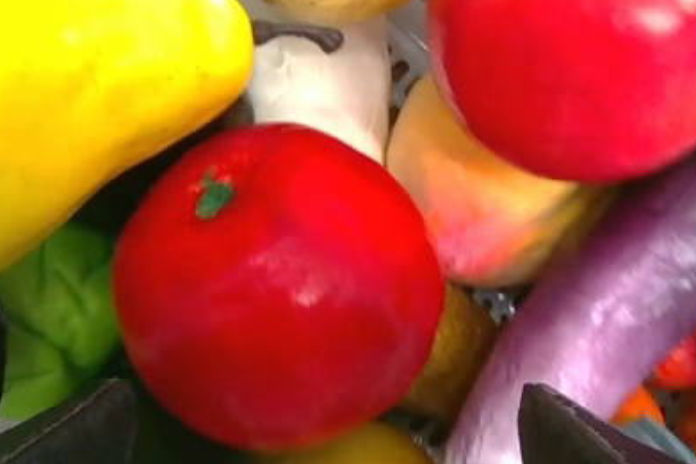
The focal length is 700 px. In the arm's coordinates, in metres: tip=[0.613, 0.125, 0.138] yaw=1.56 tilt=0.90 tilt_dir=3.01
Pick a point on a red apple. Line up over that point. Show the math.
Red apple: pixel (604, 4)
Spot straight below the gripper: (325, 399)
Gap right in the picture ≈ 0.049 m
Gap up in the picture ≈ 0.078 m
Picture right, in the arm's axes = (cos(yaw), sin(yaw)) = (cos(1.56), sin(1.56)) = (0.011, 1.000)
Picture up, in the arm's axes = (-sin(yaw), cos(yaw)) = (-1.000, 0.011)
Move = gap right × picture right + gap up × picture up = 0.049 × (0.011, 1.000) + 0.078 × (-1.000, 0.011) = (-0.077, 0.050) m
Goal = tip + move = (0.613, 0.125) + (-0.077, 0.050) = (0.536, 0.175) m
Length of the move = √((-0.077)² + 0.050²) = 0.092 m
Lined up to begin with (within 0.02 m)? 0.092 ≥ 0.02, so no
